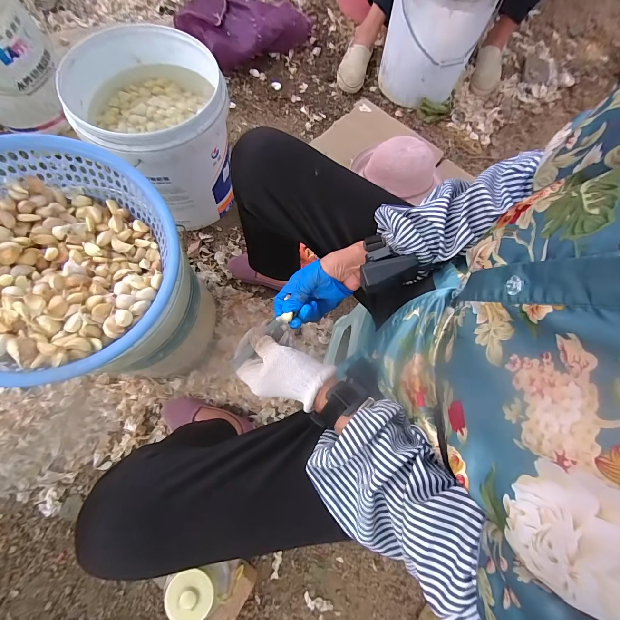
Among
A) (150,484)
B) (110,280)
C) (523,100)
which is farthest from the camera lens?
(523,100)

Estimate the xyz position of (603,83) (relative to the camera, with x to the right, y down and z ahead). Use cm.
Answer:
(111.0, -85.5, 117.8)

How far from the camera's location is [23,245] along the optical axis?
463 mm

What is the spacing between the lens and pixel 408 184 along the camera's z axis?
88.1 cm

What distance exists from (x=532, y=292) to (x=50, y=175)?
653mm

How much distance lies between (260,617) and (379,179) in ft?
3.56

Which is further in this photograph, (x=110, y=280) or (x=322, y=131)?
(x=322, y=131)

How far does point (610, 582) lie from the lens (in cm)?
12.4

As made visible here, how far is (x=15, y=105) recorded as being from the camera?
35.22 inches

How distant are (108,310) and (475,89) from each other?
139.9cm

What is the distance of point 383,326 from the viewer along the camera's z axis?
40.5 cm

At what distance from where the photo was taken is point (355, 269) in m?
0.41

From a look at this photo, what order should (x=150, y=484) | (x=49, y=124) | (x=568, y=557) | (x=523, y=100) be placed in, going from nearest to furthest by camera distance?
(x=568, y=557) → (x=150, y=484) → (x=49, y=124) → (x=523, y=100)

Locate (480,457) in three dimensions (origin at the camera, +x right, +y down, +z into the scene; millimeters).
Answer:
(110, 95, 202)

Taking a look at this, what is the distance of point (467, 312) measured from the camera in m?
0.25

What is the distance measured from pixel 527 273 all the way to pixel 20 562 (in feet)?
3.51

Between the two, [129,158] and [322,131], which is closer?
[129,158]

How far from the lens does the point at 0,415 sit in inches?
28.08

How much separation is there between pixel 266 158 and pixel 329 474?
0.41 metres

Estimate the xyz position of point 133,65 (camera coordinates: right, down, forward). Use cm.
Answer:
(-40.4, -56.0, 71.3)

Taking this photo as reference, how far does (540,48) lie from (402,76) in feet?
2.34

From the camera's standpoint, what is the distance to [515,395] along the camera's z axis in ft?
0.59
